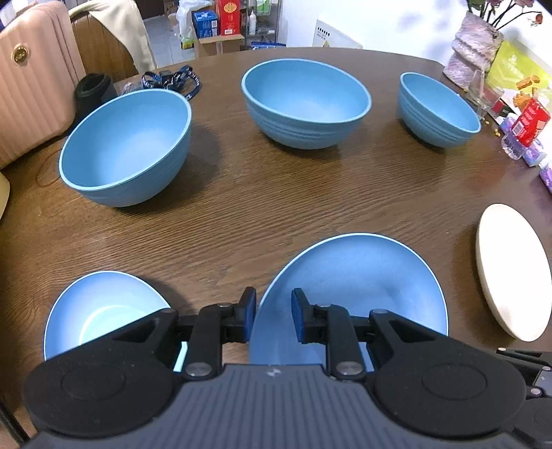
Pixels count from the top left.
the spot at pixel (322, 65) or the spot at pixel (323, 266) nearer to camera spot at pixel (323, 266)
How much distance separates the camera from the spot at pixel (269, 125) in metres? 0.25
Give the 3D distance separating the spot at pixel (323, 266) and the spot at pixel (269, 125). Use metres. 0.16
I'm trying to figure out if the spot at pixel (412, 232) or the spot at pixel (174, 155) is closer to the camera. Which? spot at pixel (174, 155)
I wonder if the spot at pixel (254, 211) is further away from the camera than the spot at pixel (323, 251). Yes.
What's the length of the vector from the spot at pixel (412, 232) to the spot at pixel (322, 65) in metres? 0.24
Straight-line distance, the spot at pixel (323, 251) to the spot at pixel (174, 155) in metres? 0.14
